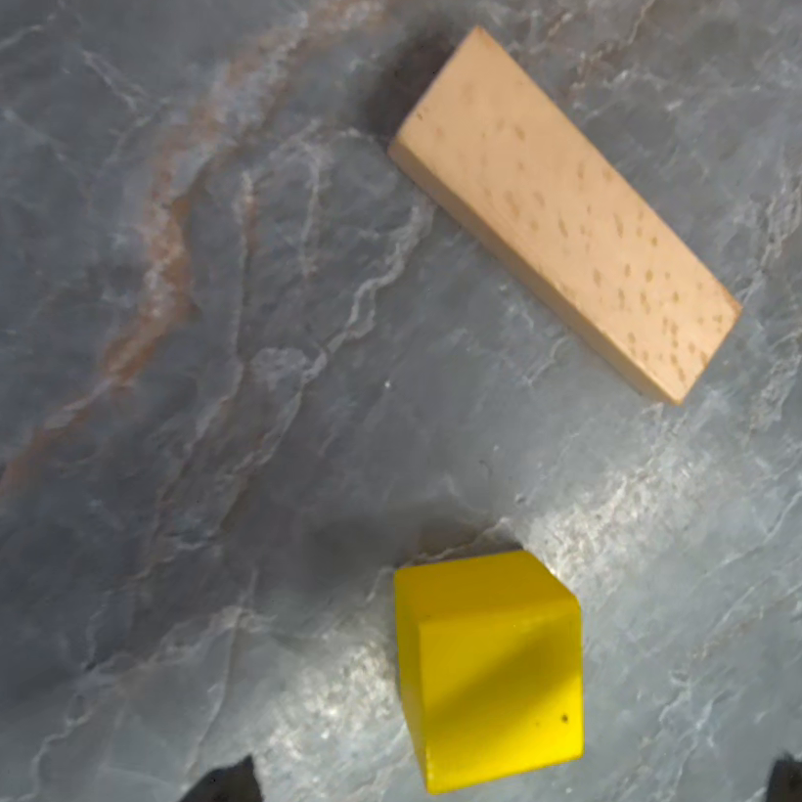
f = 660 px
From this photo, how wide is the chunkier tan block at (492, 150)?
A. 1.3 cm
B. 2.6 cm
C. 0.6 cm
B.
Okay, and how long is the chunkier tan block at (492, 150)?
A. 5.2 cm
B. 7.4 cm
B.
